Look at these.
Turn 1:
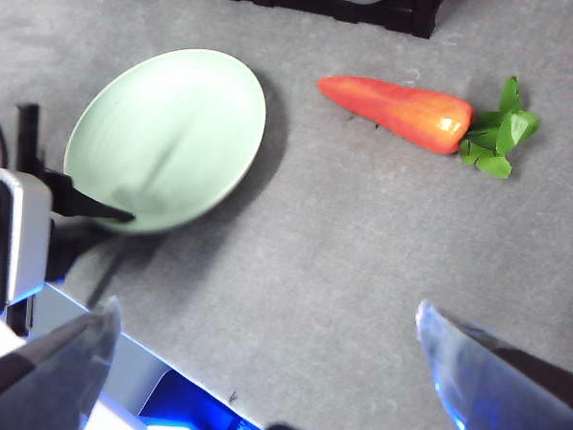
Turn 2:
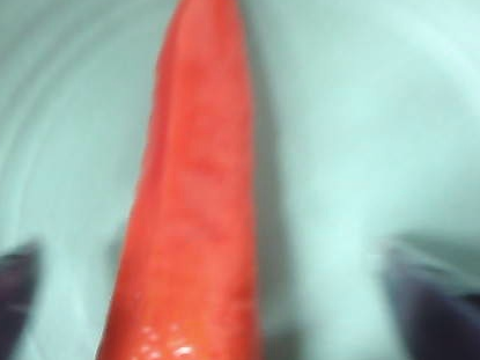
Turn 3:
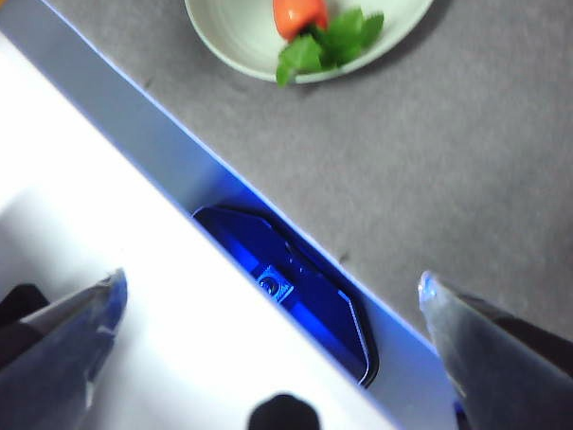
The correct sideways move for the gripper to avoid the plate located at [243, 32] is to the right.
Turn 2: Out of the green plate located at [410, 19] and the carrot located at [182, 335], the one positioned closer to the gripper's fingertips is the carrot.
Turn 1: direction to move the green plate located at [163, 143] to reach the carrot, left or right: right
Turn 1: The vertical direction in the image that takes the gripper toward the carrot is up.
